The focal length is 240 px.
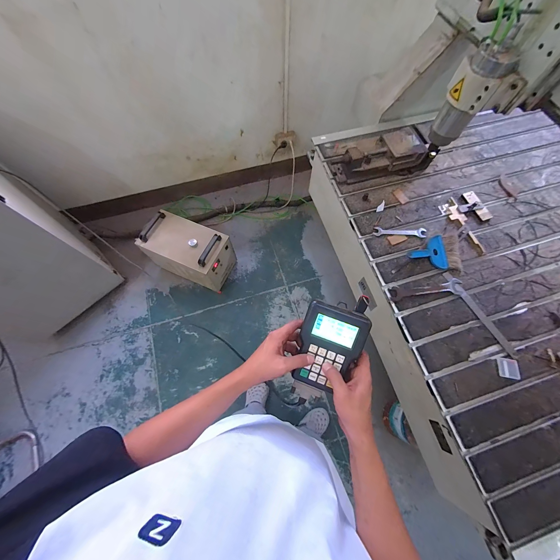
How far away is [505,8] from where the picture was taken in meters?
0.56

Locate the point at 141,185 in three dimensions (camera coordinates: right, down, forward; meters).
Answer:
(-1.014, -0.689, 1.759)

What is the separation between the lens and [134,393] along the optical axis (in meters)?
1.37

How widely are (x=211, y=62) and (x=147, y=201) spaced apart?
3.416ft

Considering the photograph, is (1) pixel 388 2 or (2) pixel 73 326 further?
(2) pixel 73 326

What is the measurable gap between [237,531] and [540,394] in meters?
0.93

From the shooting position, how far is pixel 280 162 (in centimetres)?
174.2

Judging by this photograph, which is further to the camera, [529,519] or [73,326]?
[73,326]

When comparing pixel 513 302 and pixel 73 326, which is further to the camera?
pixel 73 326

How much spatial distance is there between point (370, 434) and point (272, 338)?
8.23 inches

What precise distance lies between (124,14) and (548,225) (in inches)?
75.43

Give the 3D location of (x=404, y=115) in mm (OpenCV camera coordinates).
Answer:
(586, -772, 1128)

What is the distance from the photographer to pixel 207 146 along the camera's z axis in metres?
1.61

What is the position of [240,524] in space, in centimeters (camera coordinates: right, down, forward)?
(-3.8, 23.1, 22.7)

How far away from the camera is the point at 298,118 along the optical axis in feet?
5.06

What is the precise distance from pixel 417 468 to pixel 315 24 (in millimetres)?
2270

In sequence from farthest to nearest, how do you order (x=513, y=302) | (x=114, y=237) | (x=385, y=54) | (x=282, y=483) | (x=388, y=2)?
1. (x=114, y=237)
2. (x=385, y=54)
3. (x=388, y=2)
4. (x=513, y=302)
5. (x=282, y=483)

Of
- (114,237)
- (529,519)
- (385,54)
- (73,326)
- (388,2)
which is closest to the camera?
(529,519)

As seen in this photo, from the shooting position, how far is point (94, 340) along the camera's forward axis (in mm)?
1523

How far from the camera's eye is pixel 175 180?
5.818 ft

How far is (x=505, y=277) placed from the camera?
84.1 centimetres

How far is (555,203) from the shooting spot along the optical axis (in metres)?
0.96

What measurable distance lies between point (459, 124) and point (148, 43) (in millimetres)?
1354
